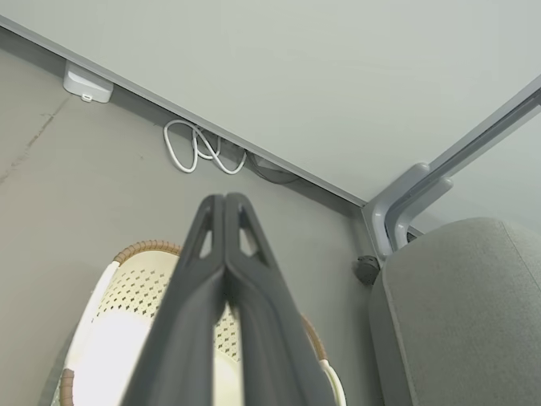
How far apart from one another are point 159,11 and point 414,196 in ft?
2.316

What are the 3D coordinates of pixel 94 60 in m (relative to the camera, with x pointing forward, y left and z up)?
(0.707, 0.336, 0.273)

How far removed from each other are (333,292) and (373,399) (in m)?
0.205

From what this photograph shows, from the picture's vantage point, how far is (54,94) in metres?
0.710

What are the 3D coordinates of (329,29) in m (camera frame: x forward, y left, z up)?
(0.680, -0.105, 0.306)

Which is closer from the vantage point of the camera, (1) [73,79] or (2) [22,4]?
(2) [22,4]

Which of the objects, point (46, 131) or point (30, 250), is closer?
point (30, 250)

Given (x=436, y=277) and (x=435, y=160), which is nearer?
(x=436, y=277)

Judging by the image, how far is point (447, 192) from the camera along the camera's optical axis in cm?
97.8

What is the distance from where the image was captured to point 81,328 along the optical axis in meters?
0.330

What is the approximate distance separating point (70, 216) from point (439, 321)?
0.584m

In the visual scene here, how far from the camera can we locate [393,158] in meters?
0.895

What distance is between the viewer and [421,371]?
0.607m

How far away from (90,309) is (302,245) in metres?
0.586

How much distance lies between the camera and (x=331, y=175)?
0.929 metres

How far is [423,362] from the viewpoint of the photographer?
61.2cm

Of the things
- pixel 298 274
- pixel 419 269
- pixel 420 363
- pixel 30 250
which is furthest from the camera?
pixel 298 274

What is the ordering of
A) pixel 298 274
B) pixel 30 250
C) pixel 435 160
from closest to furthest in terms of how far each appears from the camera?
pixel 30 250, pixel 298 274, pixel 435 160

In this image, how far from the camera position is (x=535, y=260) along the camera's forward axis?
0.599 meters

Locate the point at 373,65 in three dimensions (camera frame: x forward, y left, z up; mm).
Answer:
(732, -192, 257)

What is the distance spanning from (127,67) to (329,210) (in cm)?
59.6

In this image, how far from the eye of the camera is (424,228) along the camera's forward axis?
3.485ft

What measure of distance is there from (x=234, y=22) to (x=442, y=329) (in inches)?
23.45
